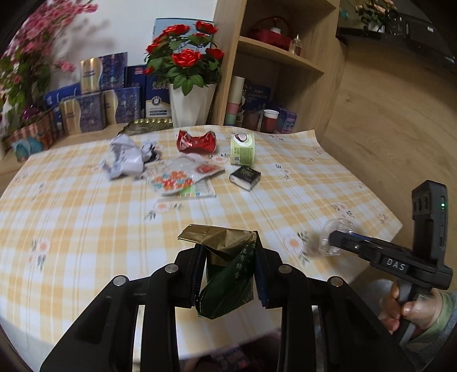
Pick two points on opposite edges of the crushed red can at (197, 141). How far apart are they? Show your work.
Physical size ≈ 9.6 cm
Edge pixels: (176, 141), (216, 141)
Apparent size = 216 − 176 = 40 px
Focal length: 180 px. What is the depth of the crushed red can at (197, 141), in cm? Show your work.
Depth = focal length × physical size / apparent size = 180 × 9.6 / 40 = 43.2 cm
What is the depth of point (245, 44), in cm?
44.2
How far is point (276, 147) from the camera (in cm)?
57.1
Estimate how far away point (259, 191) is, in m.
0.360
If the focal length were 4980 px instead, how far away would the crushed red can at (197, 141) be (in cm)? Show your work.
Depth = focal length × physical size / apparent size = 4980 × 9.6 / 40 = 1195.2 cm
